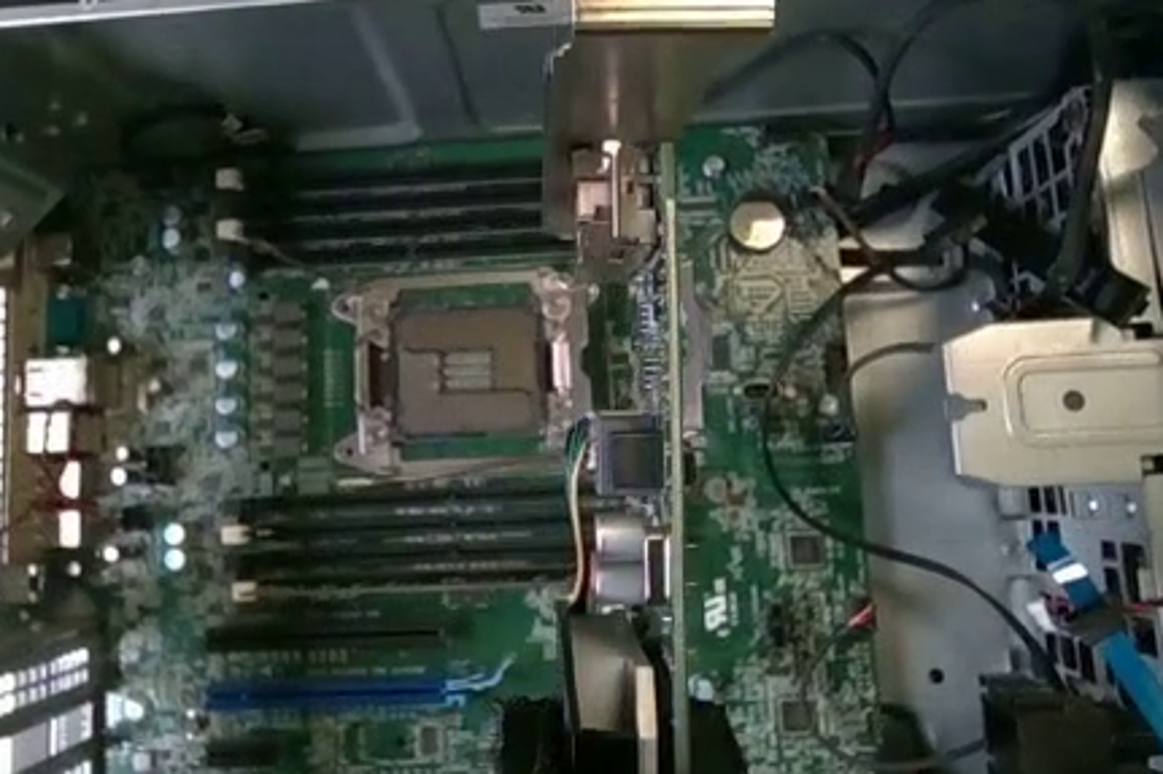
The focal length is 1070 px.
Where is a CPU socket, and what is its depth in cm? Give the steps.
Location: (470, 381)
Opposite edges: (354, 377), (581, 369)
Apparent size = √((581 − 354)² + (377 − 369)²) = 227 px
Actual size ≈ 8.7 cm
Distance = focal length × actual size / apparent size = 1070 × 8.7 / 227 = 41.0 cm
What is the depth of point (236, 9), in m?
0.277
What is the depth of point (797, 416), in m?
0.394
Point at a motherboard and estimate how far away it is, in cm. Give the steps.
Location: (352, 362)
Opposite edges: (78, 535), (850, 451)
Apparent size = √((850 − 78)² + (535 − 451)²) = 777 px
Actual size ≈ 29.3 cm
Distance = focal length × actual size / apparent size = 1070 × 29.3 / 777 = 40.3 cm
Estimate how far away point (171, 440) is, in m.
0.412
